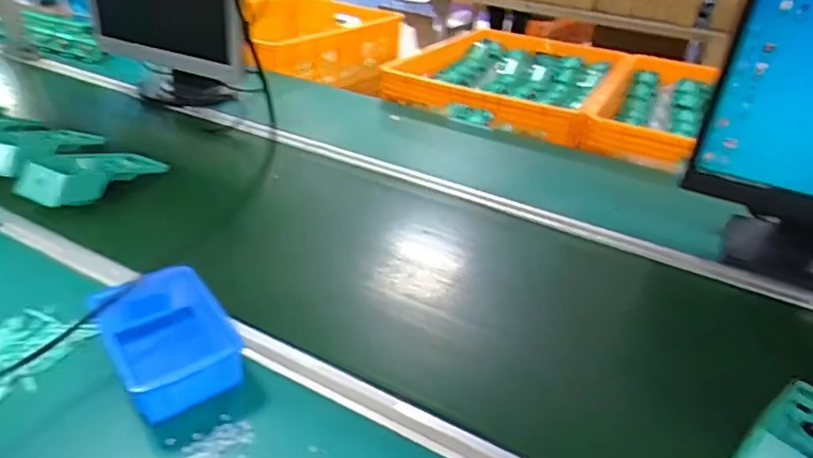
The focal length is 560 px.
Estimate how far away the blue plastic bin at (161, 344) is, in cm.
52.7
